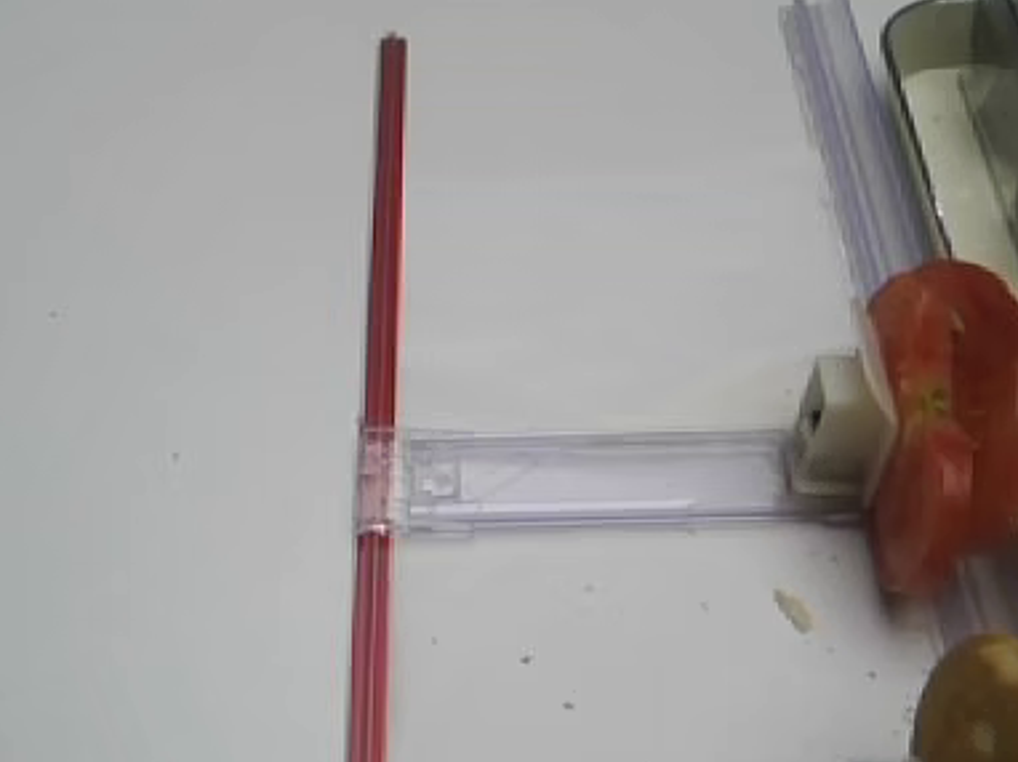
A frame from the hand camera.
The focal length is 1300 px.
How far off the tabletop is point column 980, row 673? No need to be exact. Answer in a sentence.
Its height is 7 cm.
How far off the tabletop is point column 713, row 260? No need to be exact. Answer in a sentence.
It's 0 cm up.
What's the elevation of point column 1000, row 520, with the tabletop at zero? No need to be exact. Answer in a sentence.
Its height is 4 cm.
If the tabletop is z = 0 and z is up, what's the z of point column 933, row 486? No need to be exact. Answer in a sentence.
Its height is 5 cm.
